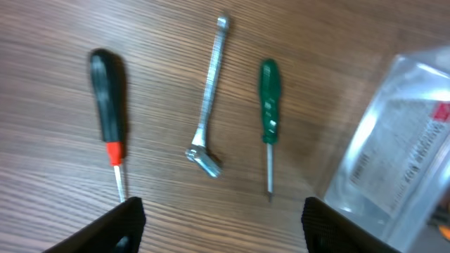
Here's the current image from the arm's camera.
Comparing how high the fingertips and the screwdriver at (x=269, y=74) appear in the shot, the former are lower.
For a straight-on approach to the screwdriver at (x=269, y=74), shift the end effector 0.04 m to the right and 0.03 m up.
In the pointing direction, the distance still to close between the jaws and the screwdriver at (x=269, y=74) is 0.12 m.
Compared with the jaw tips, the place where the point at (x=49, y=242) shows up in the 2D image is lower.
